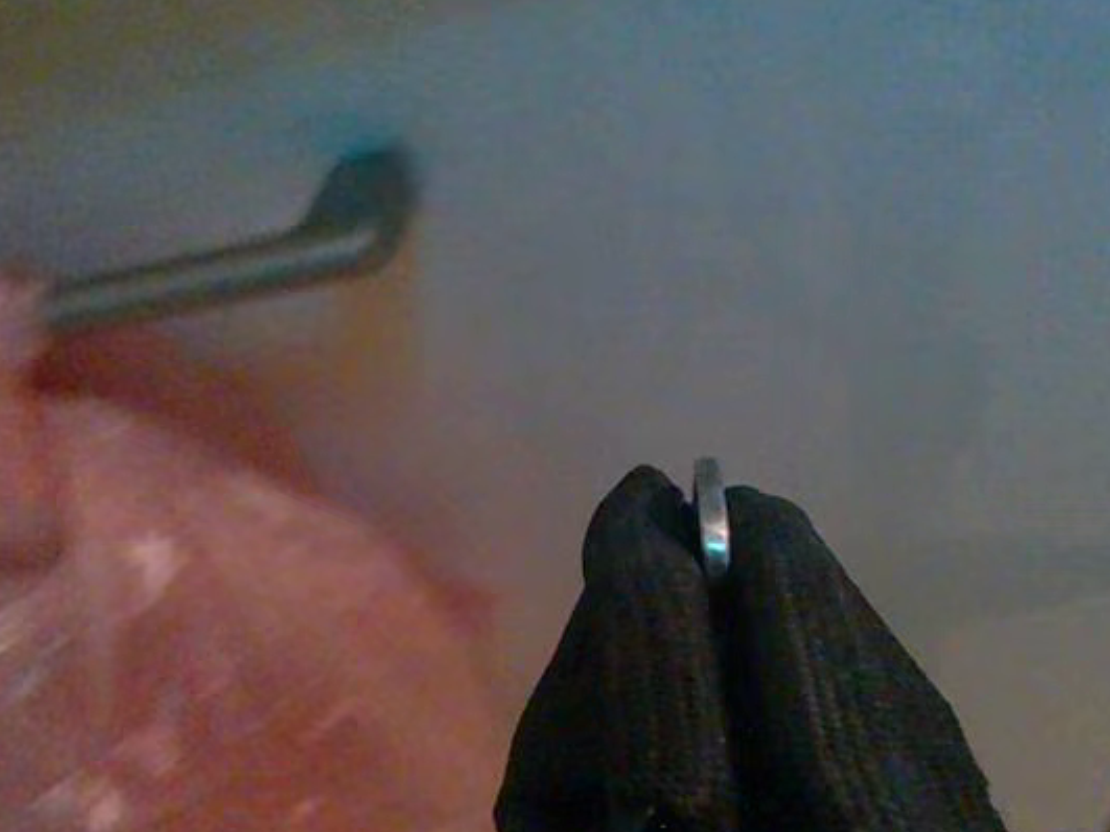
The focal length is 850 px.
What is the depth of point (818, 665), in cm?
6.5
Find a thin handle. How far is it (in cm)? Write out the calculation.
Location: (348, 235)
Edges: (106, 325), (412, 191)
Apparent size = √((412 − 106)² + (325 − 191)²) = 334 px
Physical size ≈ 6.4 cm
Depth = focal length × physical size ÷ apparent size = 850 × 6.4 ÷ 334 = 16.3 cm
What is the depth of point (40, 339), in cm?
16.2
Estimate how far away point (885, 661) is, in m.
0.07
